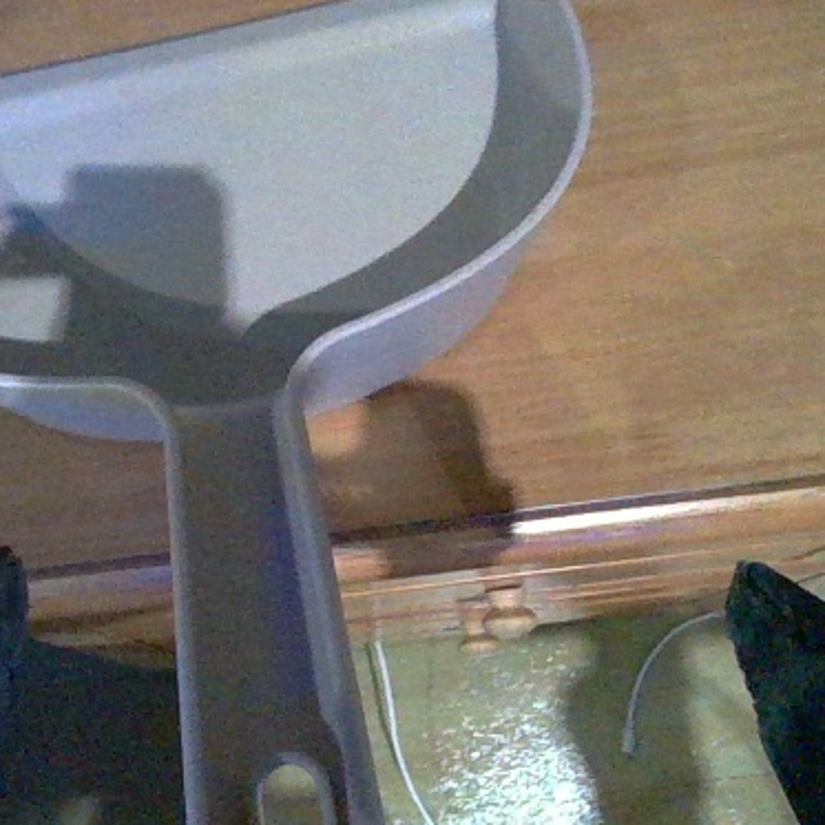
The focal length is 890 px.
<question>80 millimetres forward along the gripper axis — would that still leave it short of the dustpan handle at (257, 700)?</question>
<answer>No.</answer>
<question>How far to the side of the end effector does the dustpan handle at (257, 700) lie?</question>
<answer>The left/right gap between the gripper fingers and the dustpan handle at (257, 700) measures 1.6 centimetres left.</answer>
